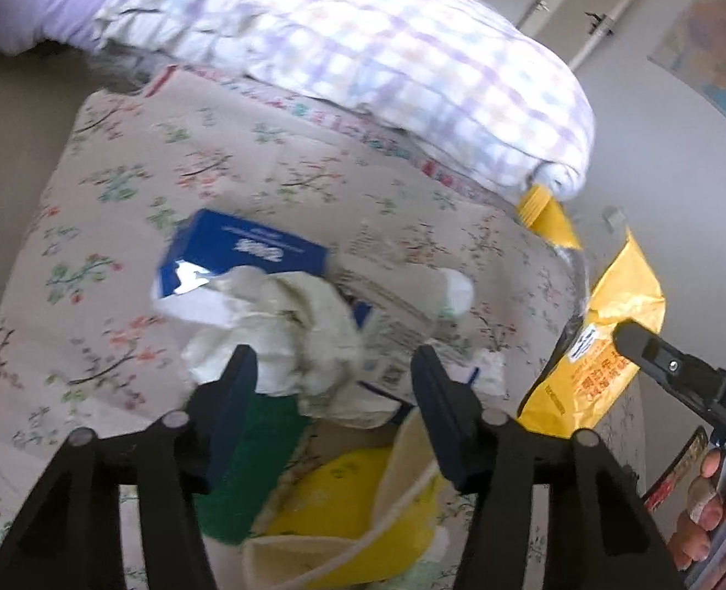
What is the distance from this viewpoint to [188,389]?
0.167 m

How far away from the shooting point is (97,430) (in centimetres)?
12.9

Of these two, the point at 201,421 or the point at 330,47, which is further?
the point at 330,47

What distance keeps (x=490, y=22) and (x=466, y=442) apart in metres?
0.465

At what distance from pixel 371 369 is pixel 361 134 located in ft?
0.849

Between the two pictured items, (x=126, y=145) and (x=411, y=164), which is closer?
(x=126, y=145)

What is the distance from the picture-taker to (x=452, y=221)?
349mm

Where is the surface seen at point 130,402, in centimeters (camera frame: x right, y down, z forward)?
(-12.5, 6.2, 14.6)

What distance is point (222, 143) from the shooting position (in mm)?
249

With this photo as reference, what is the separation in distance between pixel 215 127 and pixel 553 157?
0.346 meters

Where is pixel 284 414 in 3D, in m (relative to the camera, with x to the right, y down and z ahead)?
(-0.038, 0.060, 0.159)

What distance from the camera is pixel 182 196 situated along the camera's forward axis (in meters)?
0.215

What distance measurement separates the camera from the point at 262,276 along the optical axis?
191mm

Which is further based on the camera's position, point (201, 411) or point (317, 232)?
point (317, 232)

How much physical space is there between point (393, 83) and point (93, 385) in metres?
0.349

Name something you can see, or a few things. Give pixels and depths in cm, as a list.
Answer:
- crumpled tissue (281,330): 15.2 cm

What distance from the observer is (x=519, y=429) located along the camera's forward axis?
0.073 m

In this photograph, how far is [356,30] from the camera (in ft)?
0.882
